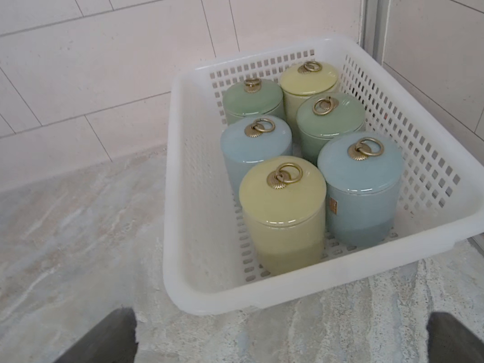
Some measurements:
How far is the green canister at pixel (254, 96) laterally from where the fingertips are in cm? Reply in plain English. Should be 3.7 cm left.
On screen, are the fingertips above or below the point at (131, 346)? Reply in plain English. In the shot, the fingertips are above the point at (131, 346).
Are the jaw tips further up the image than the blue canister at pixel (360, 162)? No.
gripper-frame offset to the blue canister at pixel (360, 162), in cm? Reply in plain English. In the end effector's frame, the offset from the fingertips to the blue canister at pixel (360, 162) is 7.3 cm right, 5.2 cm down and 18.7 cm forward.
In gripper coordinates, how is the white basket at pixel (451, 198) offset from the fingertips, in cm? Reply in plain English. In the end effector's own frame, reaching the white basket at pixel (451, 198) takes a move of 15.5 cm right, 7.7 cm down and 16.9 cm forward.
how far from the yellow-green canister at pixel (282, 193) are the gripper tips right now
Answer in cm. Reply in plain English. 17.6 cm away.
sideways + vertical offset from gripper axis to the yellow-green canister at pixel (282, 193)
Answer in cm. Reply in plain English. Move the gripper 0.1 cm left and 6.8 cm down.
